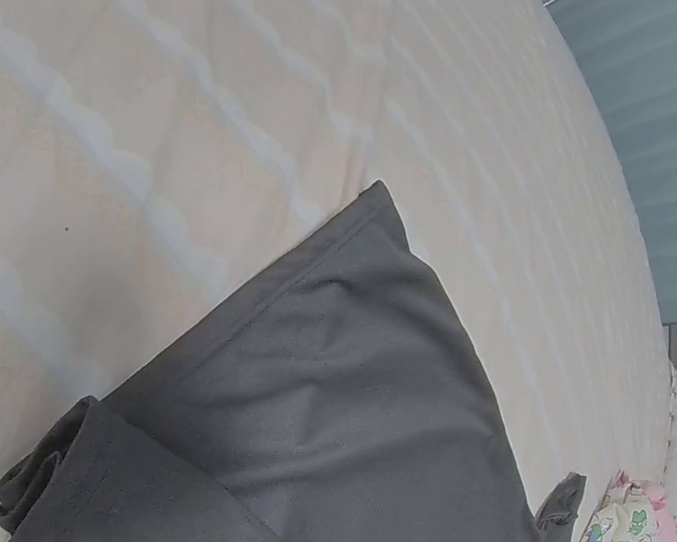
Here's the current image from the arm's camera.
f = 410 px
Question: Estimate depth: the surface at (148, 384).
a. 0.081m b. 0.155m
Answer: b. 0.155m

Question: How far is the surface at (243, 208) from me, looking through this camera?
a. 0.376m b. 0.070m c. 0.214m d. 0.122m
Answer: c. 0.214m

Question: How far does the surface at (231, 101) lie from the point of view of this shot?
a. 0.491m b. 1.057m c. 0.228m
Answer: c. 0.228m

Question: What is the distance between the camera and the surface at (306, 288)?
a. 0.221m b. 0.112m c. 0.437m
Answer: a. 0.221m

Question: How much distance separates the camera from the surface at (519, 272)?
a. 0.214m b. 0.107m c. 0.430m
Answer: c. 0.430m

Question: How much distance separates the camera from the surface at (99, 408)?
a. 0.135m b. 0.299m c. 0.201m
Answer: a. 0.135m

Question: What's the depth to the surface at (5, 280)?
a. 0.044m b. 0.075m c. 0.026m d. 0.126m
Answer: d. 0.126m

